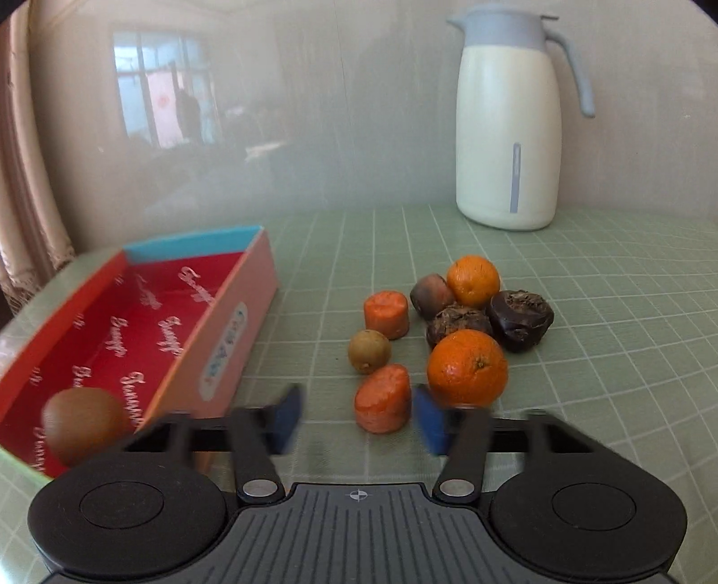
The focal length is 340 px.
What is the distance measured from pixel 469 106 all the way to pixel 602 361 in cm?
28.6

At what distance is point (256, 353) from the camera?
0.230 metres

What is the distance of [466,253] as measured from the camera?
31.8 cm

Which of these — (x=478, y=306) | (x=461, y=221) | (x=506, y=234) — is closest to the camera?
(x=478, y=306)

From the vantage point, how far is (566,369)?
0.184 metres

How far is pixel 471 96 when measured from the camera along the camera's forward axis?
292 millimetres

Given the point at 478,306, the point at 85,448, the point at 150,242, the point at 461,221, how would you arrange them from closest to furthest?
the point at 85,448
the point at 478,306
the point at 150,242
the point at 461,221

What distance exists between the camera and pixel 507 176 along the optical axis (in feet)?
1.026

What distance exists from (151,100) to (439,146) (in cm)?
45.9

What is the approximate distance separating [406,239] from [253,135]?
0.919ft

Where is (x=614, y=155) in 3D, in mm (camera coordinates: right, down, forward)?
(411, -249, 376)

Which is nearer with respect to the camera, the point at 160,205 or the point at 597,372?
the point at 597,372

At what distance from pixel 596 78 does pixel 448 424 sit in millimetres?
550

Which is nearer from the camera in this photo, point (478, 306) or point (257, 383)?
point (257, 383)

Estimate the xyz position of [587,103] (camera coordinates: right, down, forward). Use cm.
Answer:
(26.4, -23.7, 26.1)

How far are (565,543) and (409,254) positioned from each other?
1.003 ft

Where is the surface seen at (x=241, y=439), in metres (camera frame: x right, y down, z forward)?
(-0.030, 0.033, 0.079)

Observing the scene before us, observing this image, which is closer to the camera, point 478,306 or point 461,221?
point 478,306

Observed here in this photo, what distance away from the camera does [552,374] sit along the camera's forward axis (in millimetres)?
183

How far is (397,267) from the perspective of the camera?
0.307 m

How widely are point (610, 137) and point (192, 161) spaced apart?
66.6cm

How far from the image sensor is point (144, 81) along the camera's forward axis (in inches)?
14.23

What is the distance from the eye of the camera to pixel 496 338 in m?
0.208
